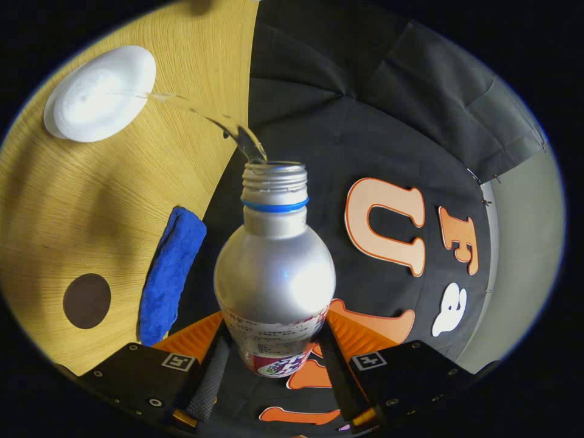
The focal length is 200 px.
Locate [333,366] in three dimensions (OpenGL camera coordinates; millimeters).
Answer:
(24, -86, -71)

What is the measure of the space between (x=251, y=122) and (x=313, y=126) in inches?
7.49

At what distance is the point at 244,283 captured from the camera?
0.240ft

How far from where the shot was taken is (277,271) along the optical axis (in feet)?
0.24

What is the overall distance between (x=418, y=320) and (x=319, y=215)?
1.551 ft

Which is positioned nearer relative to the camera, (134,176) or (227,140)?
(134,176)

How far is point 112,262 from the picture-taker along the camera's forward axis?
16.7 centimetres

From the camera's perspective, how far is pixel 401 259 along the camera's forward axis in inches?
17.66

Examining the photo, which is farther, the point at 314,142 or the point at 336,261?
the point at 314,142

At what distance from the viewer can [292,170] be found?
0.07 meters

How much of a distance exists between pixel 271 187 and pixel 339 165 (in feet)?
1.62

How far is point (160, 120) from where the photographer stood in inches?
7.69

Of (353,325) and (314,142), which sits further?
(314,142)

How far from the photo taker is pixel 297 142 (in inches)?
20.30

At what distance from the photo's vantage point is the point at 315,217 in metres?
0.46

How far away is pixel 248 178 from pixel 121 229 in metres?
0.23

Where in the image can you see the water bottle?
(275,274)

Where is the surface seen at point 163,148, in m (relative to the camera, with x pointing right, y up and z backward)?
(-0.194, 0.126, -0.234)
